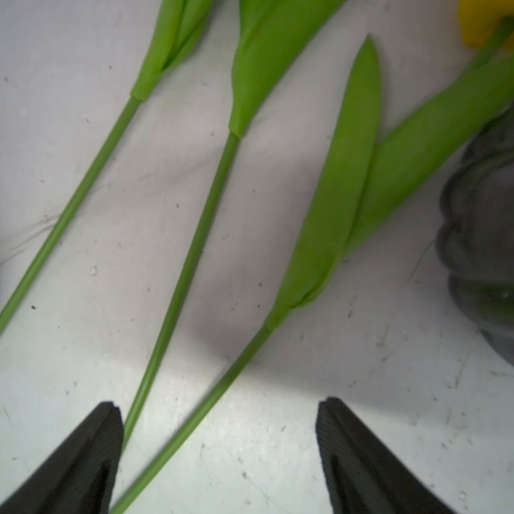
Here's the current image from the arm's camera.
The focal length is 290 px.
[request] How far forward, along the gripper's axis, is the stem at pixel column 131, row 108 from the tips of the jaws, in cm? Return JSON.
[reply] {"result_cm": 8.1}
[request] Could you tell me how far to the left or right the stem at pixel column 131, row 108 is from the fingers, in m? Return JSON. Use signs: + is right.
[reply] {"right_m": -0.040}
